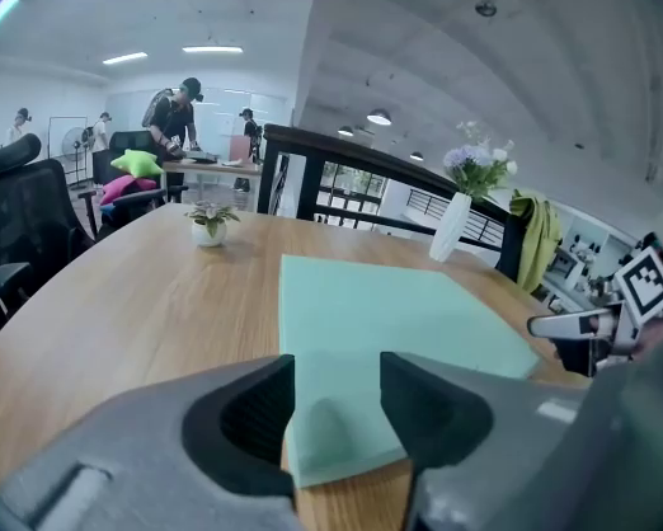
What distance is the point at column 272, row 261 from the camera at?
Answer: 0.323 meters
Taking 0.34 meters as the threshold, is the point at column 465, row 193 beyond it from the camera?
Answer: yes
Estimate how far the point at column 509, row 249 lies from the point at column 465, row 193 in the physical scene.
Answer: 0.656 meters
